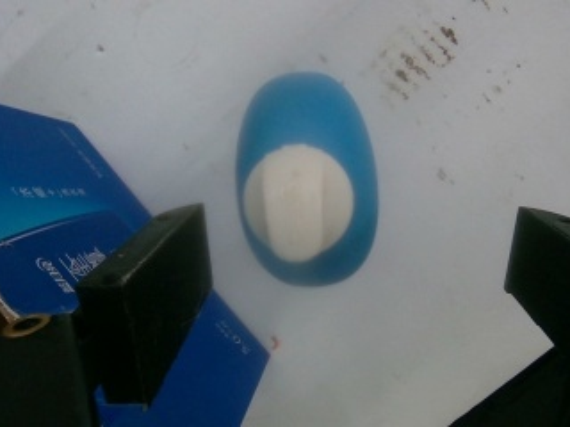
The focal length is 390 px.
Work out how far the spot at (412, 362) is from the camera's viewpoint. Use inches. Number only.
11.8
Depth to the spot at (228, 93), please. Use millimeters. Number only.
303
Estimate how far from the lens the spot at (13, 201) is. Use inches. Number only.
7.9
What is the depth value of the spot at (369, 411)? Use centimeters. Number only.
30.9
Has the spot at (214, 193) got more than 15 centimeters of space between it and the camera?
Yes.
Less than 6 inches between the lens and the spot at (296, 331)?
No.
